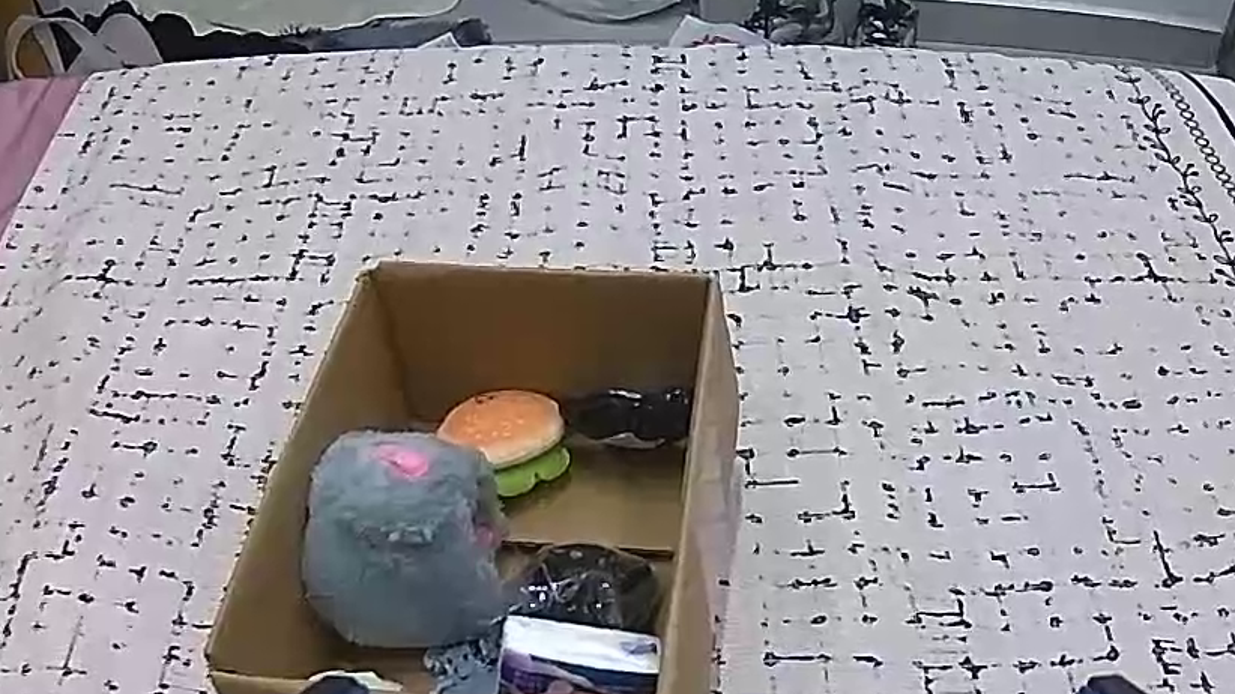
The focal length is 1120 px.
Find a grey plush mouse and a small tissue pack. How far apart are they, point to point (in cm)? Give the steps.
Grey plush mouse: at (400, 531), depth ≈ 38.6 cm
Small tissue pack: at (582, 669), depth ≈ 34.9 cm
Difference in the image plane ≈ 8.1 cm
Depth difference = 38.6 - 34.9 = 3.7 cm
Straight-line distance = √(difference in the image plane² + depth difference²) = √(8.1² + 3.7²) = 8.9 cm
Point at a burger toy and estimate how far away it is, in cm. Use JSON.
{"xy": [505, 431], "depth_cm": 47.7}
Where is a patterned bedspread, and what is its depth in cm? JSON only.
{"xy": [1040, 398], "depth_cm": 58.1}
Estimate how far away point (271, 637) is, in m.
0.379
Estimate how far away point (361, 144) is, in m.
0.724
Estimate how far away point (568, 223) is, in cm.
66.7
